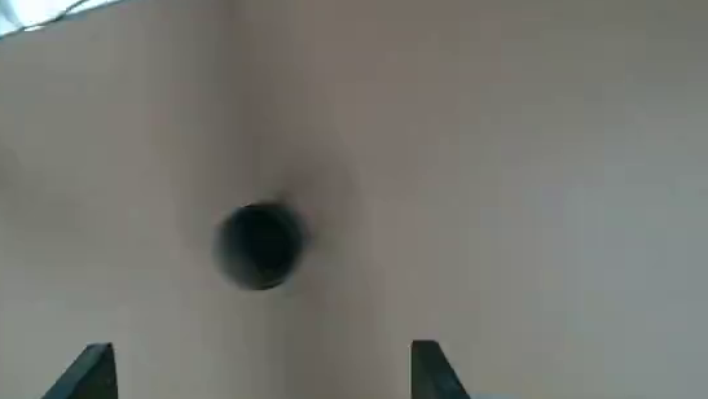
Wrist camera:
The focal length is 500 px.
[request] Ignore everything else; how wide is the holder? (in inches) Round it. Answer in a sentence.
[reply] The real width of the holder is roughly 4 inches.
